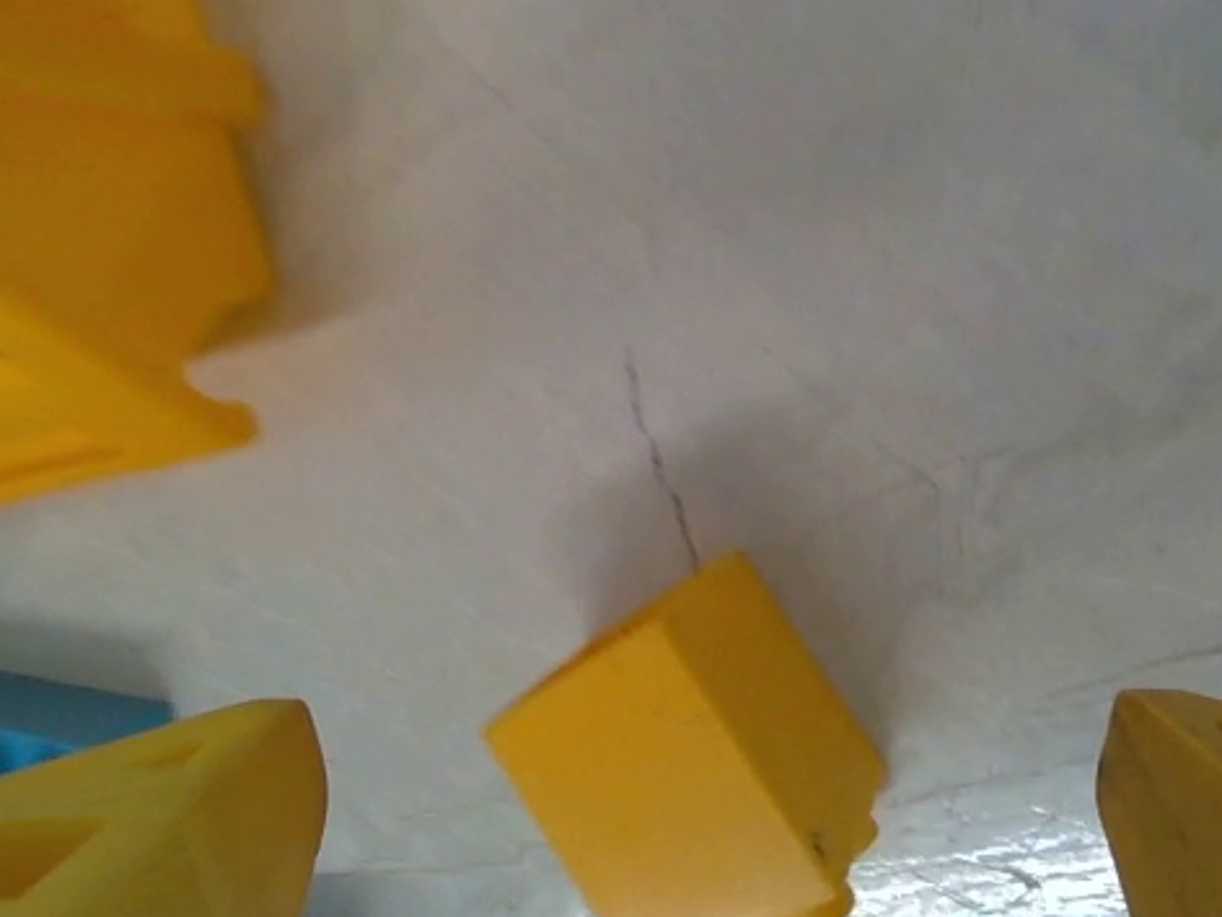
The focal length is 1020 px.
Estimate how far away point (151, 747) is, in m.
0.080
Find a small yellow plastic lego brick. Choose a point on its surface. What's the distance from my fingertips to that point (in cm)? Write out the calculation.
Where the fingertips would meet: pixel (708, 752), depth ≈ 9.3 cm
Small yellow plastic lego brick: pixel (687, 793), depth ≈ 12.1 cm
Forward = object depth - fingertip depth = 12.1 - 9.3 = 2.8 cm
Right of the fingertips ≈ -0.2 cm
Down from the fingertips ≈ 1.6 cm
Total distance = √(forward² + right² + down²) = √(2.8² + (-0.2)² + 1.6²) = 3.2 cm
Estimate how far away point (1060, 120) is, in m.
0.127
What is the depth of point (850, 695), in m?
0.146
